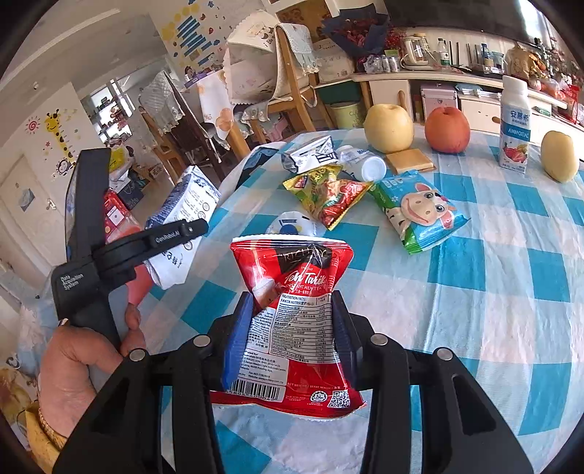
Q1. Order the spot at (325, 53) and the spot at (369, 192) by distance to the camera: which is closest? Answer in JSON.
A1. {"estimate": "spot at (369, 192)"}

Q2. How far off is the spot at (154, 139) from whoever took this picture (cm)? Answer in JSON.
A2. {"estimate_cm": 132.9}

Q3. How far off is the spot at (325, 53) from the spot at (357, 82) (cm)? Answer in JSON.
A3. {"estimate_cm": 33.4}

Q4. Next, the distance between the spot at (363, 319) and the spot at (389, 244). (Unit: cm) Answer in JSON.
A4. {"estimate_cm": 12.8}

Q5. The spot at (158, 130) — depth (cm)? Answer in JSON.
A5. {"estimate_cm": 116.4}

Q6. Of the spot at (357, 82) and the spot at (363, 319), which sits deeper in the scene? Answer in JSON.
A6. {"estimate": "spot at (357, 82)"}

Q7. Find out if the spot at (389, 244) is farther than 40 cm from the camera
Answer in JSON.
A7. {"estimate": false}

